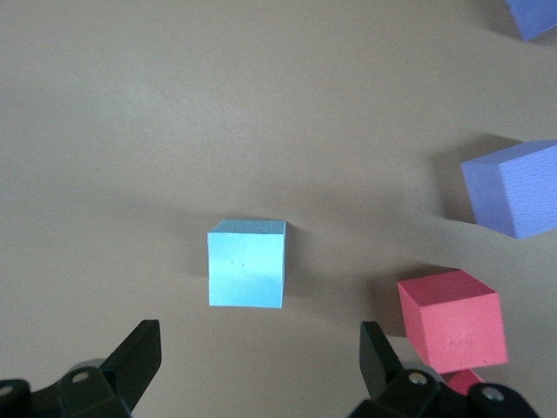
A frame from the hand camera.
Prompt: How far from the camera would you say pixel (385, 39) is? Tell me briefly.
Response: Pixel (385, 39) sits about 29.2 cm away.

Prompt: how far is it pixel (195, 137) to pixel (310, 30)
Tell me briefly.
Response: I'd say 13.9 cm.

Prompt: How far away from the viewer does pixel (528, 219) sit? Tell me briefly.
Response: Looks like 25.0 cm.

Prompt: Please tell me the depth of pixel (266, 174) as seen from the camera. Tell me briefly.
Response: 31.3 cm.

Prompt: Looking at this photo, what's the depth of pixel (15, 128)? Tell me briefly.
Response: Around 31.5 cm.

